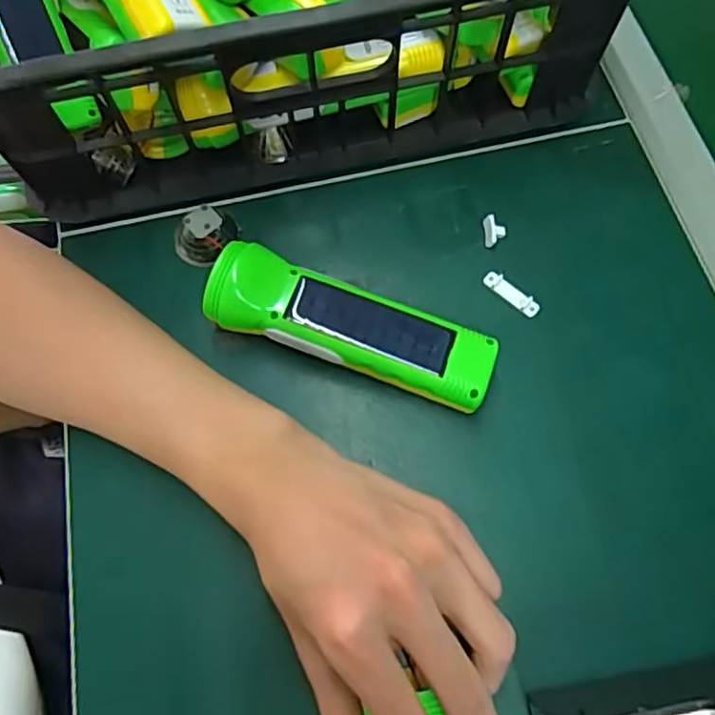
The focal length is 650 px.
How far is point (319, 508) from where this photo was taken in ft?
1.006

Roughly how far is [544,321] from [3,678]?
0.375 m

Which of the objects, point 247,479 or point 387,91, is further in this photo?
point 387,91

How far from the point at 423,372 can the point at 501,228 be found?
121mm

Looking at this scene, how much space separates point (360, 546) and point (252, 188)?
0.799ft

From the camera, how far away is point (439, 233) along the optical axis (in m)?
0.415

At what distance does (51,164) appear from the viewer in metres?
0.372

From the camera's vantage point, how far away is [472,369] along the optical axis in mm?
355

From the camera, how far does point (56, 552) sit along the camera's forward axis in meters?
0.423

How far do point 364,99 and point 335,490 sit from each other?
0.231 m

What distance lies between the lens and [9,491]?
436 millimetres

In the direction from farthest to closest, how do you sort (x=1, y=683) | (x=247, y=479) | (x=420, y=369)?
(x=1, y=683), (x=420, y=369), (x=247, y=479)

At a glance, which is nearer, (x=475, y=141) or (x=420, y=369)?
(x=420, y=369)

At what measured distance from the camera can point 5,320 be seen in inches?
12.85

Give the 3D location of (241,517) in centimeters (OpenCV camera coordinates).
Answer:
(-5.6, 7.3, 32.1)

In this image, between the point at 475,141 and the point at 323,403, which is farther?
the point at 475,141

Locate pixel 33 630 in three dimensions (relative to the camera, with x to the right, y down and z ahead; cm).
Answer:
(-18.9, 15.5, 39.7)

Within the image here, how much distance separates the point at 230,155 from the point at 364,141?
0.091m

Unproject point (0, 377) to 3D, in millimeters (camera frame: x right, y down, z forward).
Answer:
(-189, 8, 341)

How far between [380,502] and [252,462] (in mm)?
64

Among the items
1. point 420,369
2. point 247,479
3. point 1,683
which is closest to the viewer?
point 247,479

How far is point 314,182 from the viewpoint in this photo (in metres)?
0.428

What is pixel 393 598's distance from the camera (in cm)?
27.4
